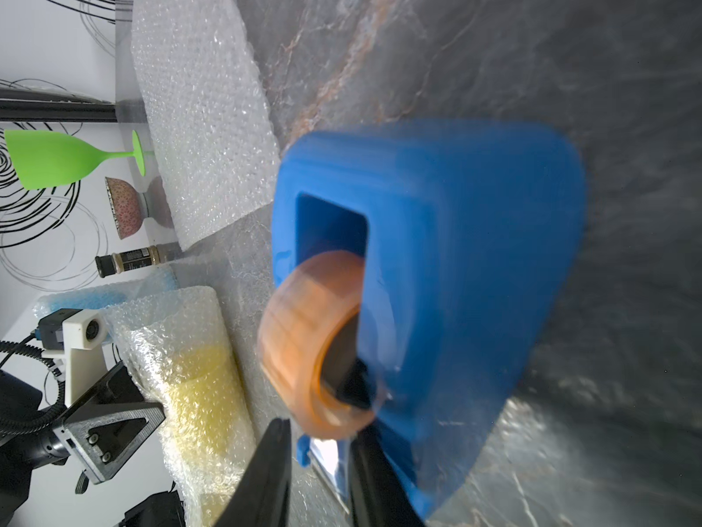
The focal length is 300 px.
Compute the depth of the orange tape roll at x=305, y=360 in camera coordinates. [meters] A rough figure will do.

0.06 meters

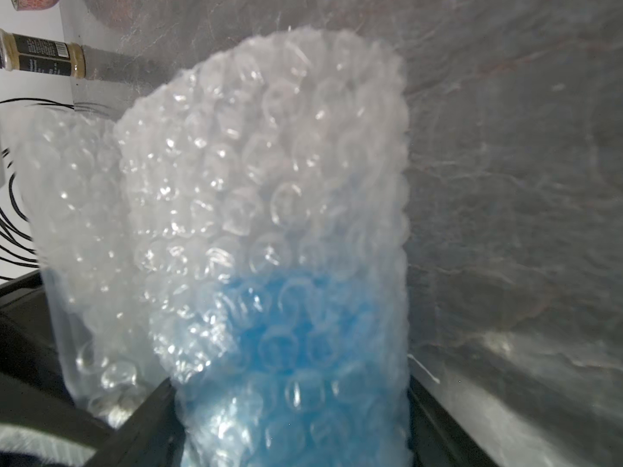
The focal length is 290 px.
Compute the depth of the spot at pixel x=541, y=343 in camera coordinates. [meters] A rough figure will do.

0.09 meters

